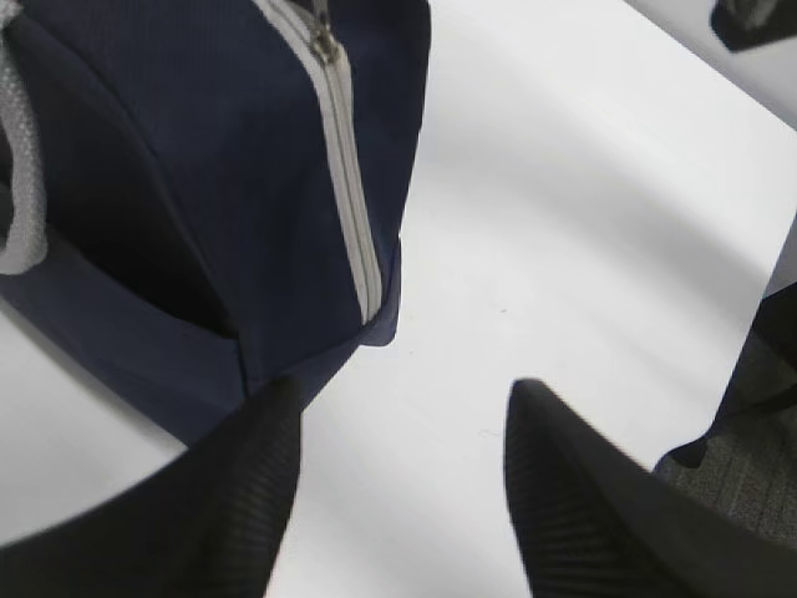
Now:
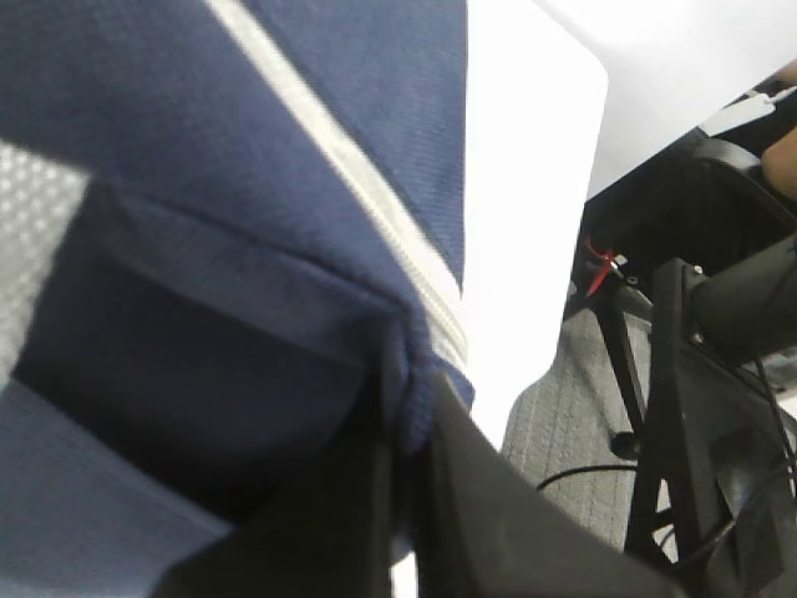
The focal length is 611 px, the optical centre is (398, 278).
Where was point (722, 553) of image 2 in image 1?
out of view
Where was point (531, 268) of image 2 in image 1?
[702, 334]
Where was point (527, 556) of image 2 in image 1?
on the gripper
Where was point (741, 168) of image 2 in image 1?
out of view
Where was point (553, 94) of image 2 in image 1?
[758, 169]
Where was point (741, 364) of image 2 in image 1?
out of view
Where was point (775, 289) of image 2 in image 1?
out of view
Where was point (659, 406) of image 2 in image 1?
out of view
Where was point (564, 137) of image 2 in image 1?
[764, 212]
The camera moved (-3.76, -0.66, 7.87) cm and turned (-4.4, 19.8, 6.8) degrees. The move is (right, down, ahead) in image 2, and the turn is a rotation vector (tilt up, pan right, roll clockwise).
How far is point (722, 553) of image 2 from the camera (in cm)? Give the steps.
Same point in image 1: out of view, so can't triangulate
Depth ~ 43.8 cm
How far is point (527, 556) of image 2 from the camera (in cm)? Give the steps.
Same point in image 1: it moves with the camera, so can't triangulate
Depth ~ 6.2 cm
